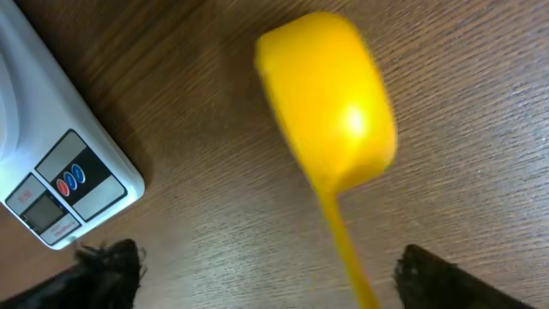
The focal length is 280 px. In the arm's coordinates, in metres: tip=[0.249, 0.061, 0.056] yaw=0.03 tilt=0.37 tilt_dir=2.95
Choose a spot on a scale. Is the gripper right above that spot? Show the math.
Scale: at (59, 179)
Going straight down, the gripper lands at: (315, 179)
Gap right in the image: about -0.190 m
Gap up in the image: about -0.024 m
Image right, in the arm's axes = (cos(yaw), sin(yaw)) = (cos(0.03), sin(0.03)) = (1.000, 0.030)
Image up, in the arm's axes = (-sin(yaw), cos(yaw)) = (-0.030, 1.000)
Move = gap right * image right + gap up * image up = -0.190 * (1.000, 0.030) + (-0.024) * (-0.030, 1.000) = (-0.189, -0.030) m
Target = tip + move = (0.249, 0.061) + (-0.189, -0.030) = (0.060, 0.031) m
Length of the move = sqrt((-0.189)^2 + (-0.030)^2) = 0.191 m
Lined up (within 0.02 m)? 0.191 >= 0.02, so no
